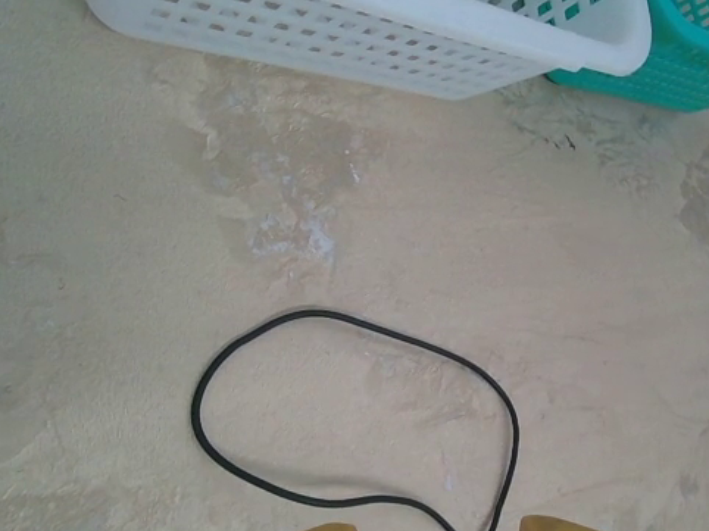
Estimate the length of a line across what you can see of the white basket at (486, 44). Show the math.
Real size: about 22.1 cm
Opposite edges: (158, 42), (649, 42)
Size in pixels = 649 - 158 = 491 px
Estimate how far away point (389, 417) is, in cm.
27.3
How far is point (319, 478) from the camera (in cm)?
24.7
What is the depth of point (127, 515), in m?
0.202
